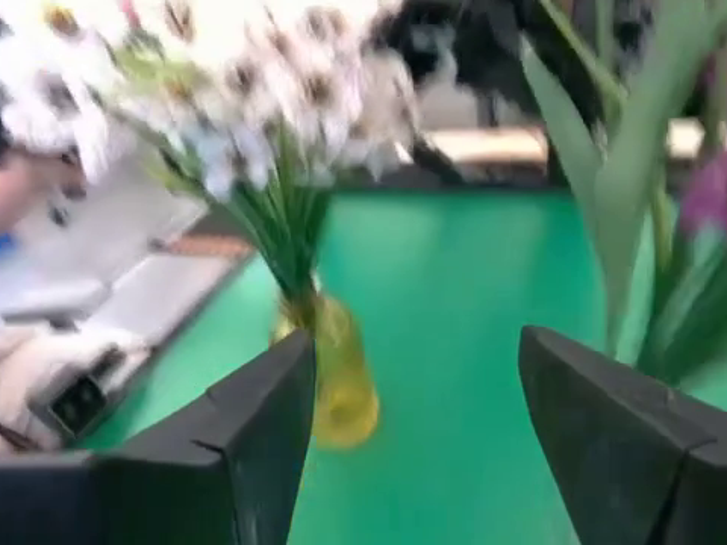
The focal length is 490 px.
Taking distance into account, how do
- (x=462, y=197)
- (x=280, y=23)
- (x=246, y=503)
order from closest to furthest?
(x=246, y=503) → (x=280, y=23) → (x=462, y=197)

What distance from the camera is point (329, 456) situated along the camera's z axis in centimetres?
37.4

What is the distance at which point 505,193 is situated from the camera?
60.9 cm

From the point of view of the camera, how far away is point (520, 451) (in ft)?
1.114

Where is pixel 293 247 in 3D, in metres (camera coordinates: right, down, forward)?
(-0.040, -0.014, 0.278)

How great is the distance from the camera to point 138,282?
225.4cm

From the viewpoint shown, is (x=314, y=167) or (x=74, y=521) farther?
(x=314, y=167)

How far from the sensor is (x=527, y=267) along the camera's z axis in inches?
19.35

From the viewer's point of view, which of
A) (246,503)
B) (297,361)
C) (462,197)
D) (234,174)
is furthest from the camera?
(462,197)

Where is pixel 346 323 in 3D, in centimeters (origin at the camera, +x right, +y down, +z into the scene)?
(-1.2, 3.6, 35.0)

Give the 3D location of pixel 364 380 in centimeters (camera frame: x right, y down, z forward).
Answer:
(0.1, 8.1, 36.9)

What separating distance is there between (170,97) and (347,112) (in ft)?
0.222

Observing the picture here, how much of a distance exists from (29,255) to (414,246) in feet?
9.681

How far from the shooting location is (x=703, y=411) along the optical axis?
0.216 feet

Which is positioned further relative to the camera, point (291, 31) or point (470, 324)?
point (470, 324)

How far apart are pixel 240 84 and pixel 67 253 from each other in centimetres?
296.4

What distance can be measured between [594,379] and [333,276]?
483mm

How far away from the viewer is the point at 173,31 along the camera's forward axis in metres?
0.180

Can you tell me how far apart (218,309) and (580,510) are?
51.3 cm

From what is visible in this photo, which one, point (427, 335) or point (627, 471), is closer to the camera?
point (627, 471)

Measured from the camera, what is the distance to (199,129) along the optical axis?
0.192 meters

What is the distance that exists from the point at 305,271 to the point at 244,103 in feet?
0.439

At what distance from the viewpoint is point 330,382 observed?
0.344m
